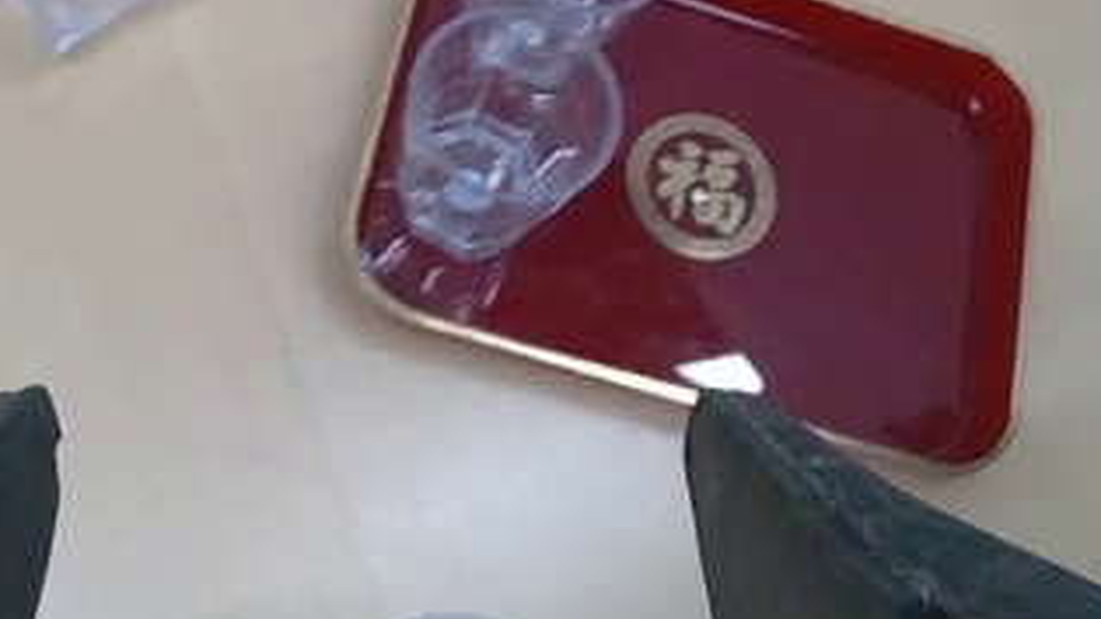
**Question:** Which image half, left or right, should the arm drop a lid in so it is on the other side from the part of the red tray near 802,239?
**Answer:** left

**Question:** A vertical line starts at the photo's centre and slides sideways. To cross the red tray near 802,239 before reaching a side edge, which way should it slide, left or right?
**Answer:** right

